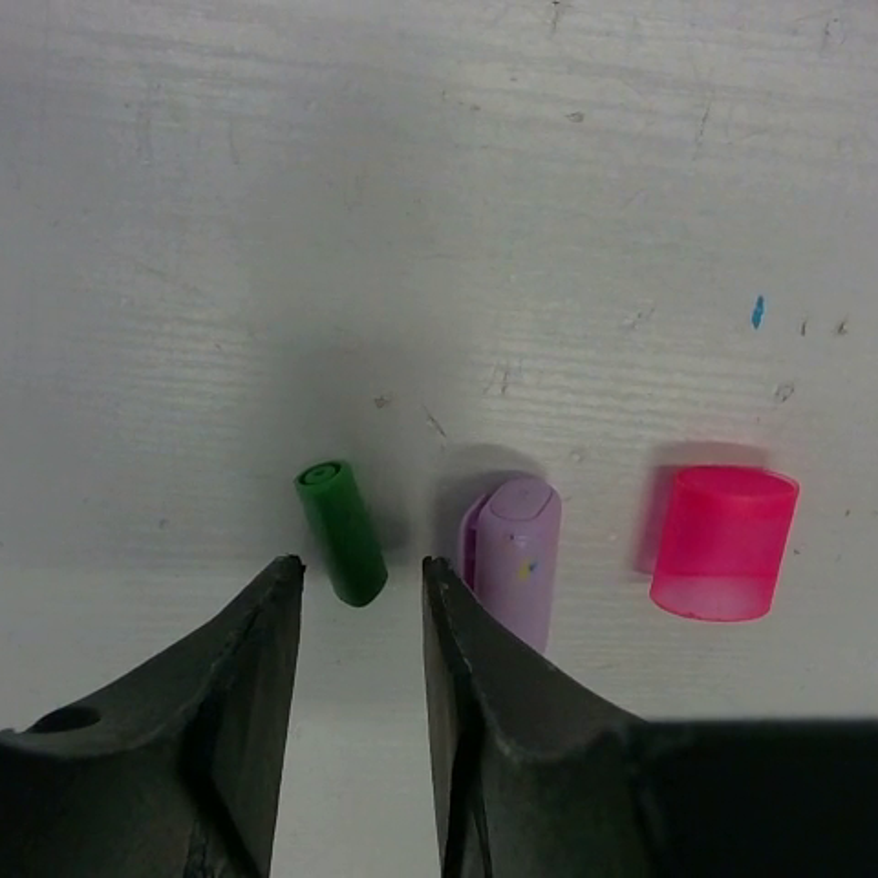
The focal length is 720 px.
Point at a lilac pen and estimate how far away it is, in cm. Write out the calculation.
Position in the image: (511, 535)
Edges: (459, 557), (555, 566)
Size in the image = sqrt((555 - 459)^2 + (566 - 557)^2) = 96 px
Real size ≈ 2.0 cm
Distance = focal length * real size / size in the image = 720 * 2.0 / 96 = 15.0 cm
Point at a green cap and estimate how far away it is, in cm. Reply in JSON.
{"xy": [328, 489], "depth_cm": 14.6}
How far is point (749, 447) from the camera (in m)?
0.15
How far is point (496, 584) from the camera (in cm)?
14.2
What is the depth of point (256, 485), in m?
0.15
